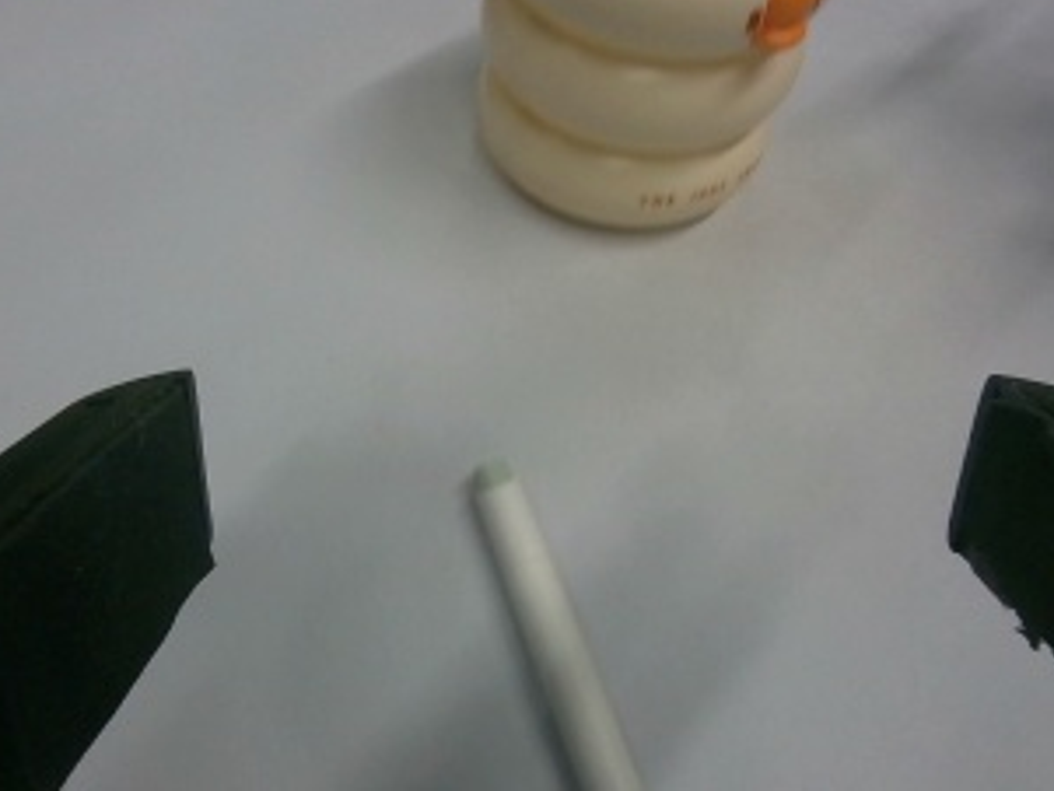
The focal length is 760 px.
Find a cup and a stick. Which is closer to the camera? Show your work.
Cup: at (642, 92), depth ≈ 21.4 cm
Stick: at (544, 617), depth ≈ 18.7 cm
Comparison: 18.7 < 21.4
Answer: stick
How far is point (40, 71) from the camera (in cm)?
29.0
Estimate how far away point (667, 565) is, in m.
0.20
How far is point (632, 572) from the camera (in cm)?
20.1
